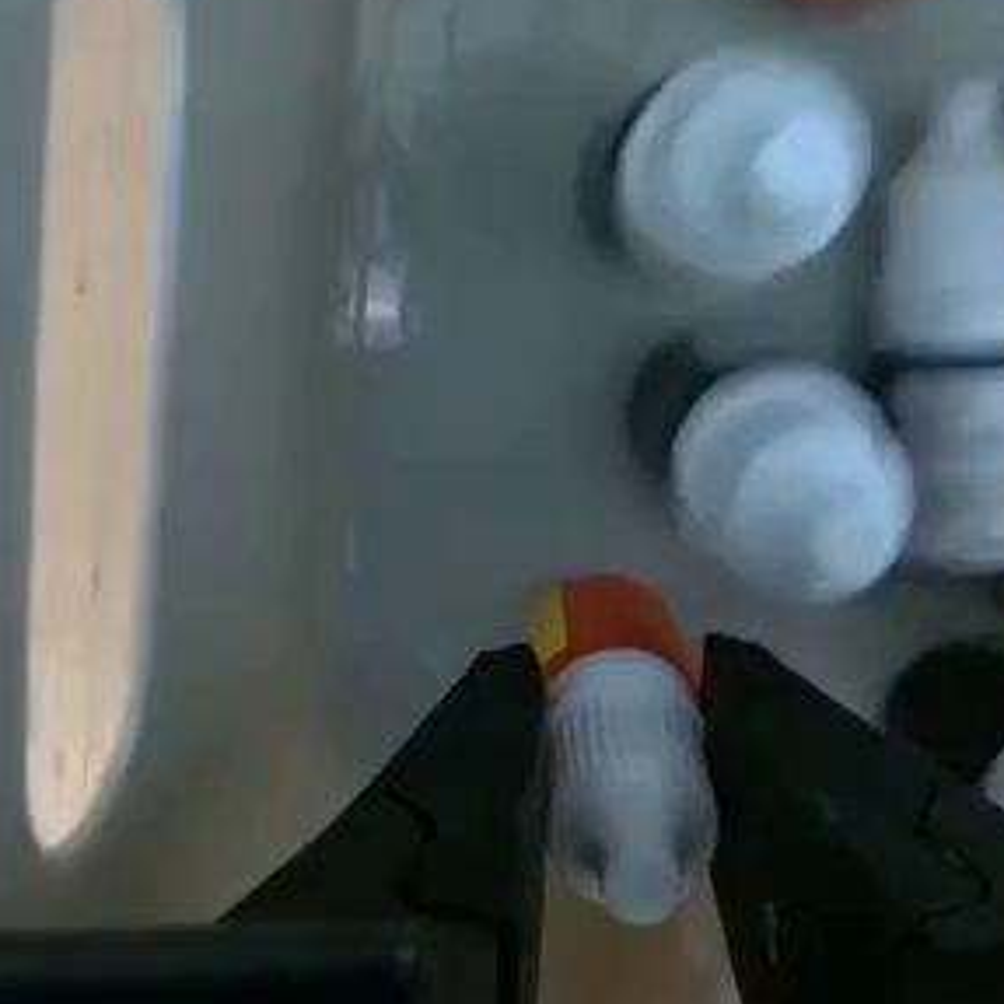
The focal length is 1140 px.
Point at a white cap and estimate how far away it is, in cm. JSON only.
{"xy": [792, 481], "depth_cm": 10.4}
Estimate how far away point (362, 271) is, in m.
0.121
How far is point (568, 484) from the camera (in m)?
0.126
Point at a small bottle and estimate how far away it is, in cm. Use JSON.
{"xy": [970, 295], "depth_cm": 11.2}
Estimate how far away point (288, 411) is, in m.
0.124
